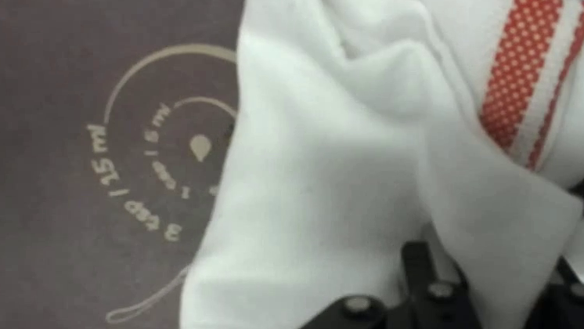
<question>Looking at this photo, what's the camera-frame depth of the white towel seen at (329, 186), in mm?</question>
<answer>Looks like 151 mm.</answer>
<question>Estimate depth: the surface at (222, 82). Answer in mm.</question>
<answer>178 mm, roughly.</answer>
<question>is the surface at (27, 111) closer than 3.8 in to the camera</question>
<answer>No.</answer>
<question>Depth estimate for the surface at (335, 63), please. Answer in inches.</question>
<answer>Maybe 5.8 in.</answer>
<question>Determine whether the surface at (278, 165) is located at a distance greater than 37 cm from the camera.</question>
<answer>No.</answer>
